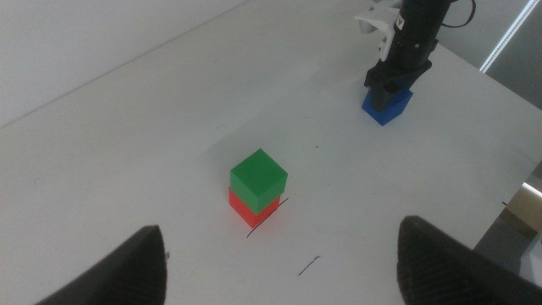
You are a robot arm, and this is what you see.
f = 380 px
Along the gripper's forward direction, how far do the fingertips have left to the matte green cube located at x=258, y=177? 12.0 in
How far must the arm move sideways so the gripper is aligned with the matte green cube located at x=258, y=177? left: 0.7 in
